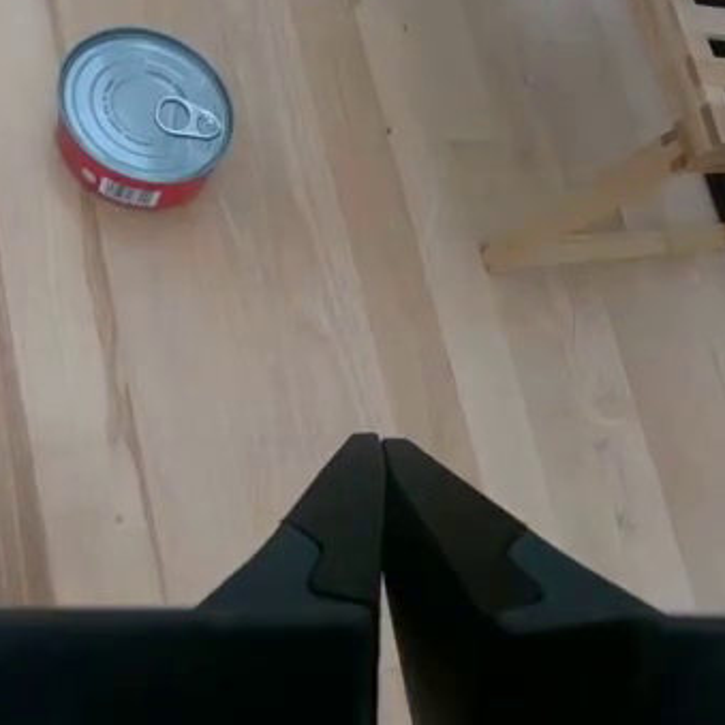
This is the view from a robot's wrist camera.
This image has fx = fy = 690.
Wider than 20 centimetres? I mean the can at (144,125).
nope
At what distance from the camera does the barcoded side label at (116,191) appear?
about 33.9 centimetres
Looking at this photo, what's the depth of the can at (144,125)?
about 33.9 centimetres
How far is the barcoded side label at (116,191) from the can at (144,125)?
about 3.5 centimetres
